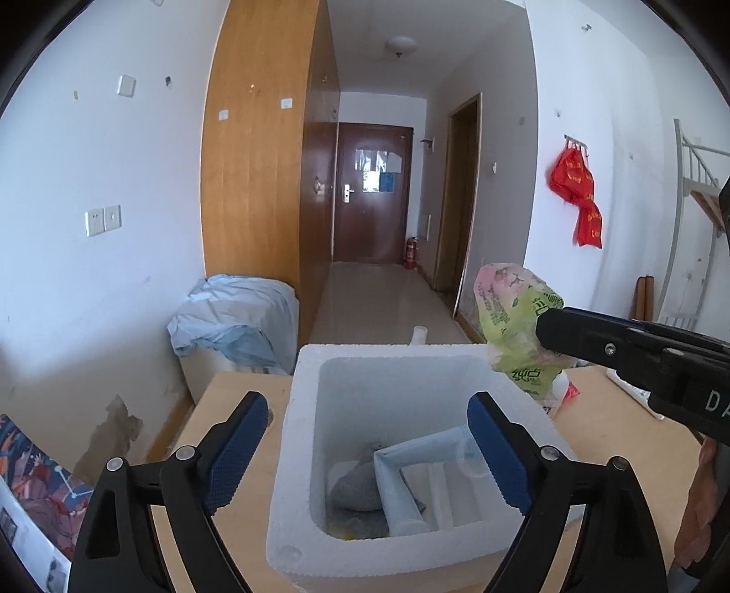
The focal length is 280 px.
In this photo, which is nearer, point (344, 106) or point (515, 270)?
point (515, 270)

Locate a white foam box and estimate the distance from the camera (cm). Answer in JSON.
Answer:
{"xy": [292, 456], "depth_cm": 13.2}

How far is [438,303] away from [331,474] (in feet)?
8.881

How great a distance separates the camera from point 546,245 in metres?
1.381

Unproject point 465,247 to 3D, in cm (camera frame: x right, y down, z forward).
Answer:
(89.5, -63.9, 238.0)

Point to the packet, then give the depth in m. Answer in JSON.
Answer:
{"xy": [516, 315], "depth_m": 0.130}

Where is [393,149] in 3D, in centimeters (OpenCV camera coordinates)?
(37.2, -233.0, 338.5)

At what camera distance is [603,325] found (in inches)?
3.31

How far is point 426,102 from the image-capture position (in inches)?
120.55

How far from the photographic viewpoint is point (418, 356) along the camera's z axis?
0.751 feet

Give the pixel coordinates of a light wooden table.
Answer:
(607, 438)

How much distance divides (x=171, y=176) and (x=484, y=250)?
2.055 metres

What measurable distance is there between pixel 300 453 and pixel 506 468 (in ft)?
0.340

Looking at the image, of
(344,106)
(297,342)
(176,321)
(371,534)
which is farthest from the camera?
(344,106)

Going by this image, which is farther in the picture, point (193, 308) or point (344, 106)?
point (344, 106)

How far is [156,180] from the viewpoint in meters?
0.853

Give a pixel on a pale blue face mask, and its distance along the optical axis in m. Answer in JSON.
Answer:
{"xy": [420, 456], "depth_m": 0.225}

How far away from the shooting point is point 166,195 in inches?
37.56

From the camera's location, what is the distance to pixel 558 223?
1.323 metres

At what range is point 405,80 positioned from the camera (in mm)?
2498

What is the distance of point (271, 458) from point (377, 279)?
10.432 feet
